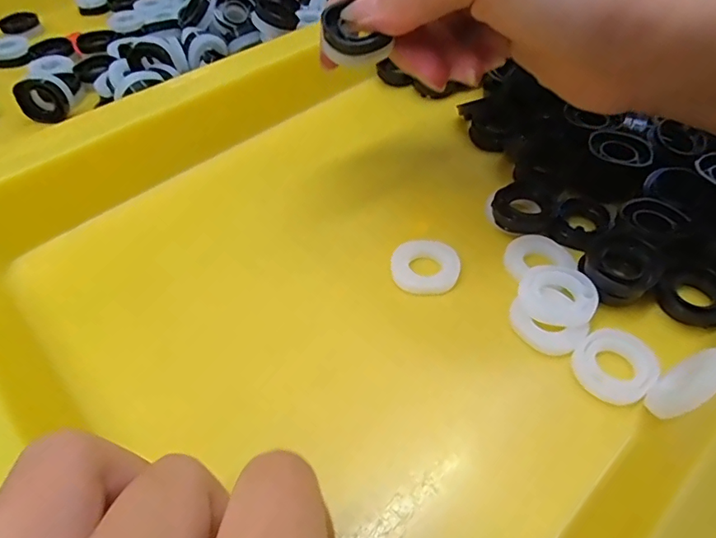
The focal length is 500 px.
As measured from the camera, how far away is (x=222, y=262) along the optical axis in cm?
22.5

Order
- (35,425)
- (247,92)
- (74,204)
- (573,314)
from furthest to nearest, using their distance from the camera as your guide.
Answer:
(247,92), (74,204), (573,314), (35,425)

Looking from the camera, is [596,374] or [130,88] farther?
[130,88]

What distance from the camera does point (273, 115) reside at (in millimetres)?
241

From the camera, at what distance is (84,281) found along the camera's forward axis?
0.198m

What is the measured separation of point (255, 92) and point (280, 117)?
0.052ft

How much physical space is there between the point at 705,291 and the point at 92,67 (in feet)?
1.123

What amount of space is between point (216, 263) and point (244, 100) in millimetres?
79

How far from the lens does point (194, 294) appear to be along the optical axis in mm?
217

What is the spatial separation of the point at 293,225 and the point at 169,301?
2.53 inches

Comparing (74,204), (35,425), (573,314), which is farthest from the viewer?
(74,204)

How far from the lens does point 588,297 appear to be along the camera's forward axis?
174mm

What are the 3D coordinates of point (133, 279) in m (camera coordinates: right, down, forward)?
(-0.094, 0.004, 0.208)

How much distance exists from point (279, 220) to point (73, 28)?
0.289 metres

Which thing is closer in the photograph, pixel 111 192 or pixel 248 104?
pixel 111 192

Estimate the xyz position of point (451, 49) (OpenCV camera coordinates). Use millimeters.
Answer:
(34, -81, 185)

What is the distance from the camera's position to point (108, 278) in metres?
0.203

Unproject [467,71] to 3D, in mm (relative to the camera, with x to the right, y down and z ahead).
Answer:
(40, -72, 180)

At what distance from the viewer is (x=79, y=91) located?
0.989ft

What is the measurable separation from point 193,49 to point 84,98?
7.3 cm

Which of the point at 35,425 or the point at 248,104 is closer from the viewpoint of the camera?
the point at 35,425

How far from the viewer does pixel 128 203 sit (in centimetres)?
21.5

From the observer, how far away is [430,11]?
6.39 inches
